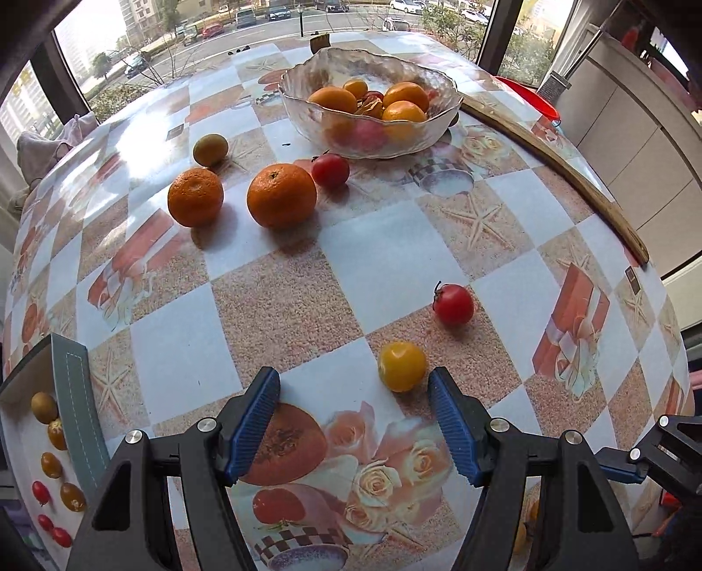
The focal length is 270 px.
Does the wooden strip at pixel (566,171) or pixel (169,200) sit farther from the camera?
wooden strip at pixel (566,171)
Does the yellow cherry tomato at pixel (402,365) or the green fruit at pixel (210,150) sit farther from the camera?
green fruit
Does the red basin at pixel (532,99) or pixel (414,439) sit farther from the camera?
red basin at pixel (532,99)
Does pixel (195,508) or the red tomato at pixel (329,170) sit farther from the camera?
red tomato at pixel (329,170)
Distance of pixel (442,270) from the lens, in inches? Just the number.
5.7
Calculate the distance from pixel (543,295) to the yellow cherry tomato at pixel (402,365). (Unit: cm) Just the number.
10.9
